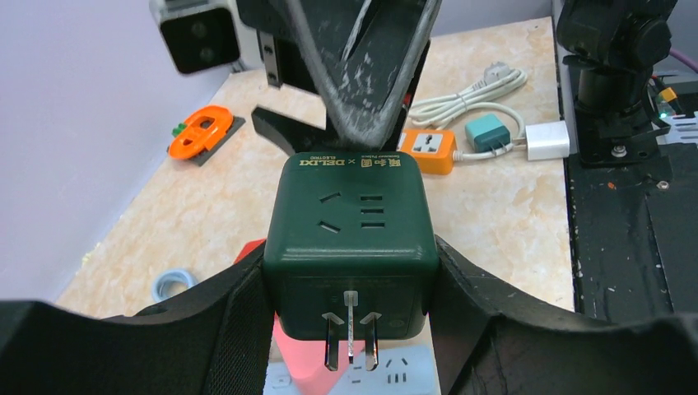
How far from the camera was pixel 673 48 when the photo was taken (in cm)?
45.3

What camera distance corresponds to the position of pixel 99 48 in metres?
0.62

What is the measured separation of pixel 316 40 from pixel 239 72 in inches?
33.61

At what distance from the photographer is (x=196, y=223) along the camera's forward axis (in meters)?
0.56

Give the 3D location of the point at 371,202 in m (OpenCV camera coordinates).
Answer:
(0.006, 0.001, 0.122)

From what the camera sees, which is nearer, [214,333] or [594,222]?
[214,333]

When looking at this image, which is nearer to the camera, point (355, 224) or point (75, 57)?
point (355, 224)

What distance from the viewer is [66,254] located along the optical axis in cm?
58.8

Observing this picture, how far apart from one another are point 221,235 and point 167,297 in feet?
0.35

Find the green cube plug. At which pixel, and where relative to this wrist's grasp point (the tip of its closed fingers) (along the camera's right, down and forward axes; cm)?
(350,239), offset (-0.1, -0.6, -3.9)

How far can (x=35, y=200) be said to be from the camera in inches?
21.59

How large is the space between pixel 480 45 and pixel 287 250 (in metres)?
0.61

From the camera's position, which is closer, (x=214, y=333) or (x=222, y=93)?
(x=214, y=333)

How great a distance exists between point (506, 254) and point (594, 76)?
21.8 cm

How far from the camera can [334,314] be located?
120 millimetres

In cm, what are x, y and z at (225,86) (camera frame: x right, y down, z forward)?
(-30.9, -26.6, 84.9)

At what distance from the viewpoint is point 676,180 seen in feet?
1.11

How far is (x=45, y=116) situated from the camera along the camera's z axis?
0.56 meters
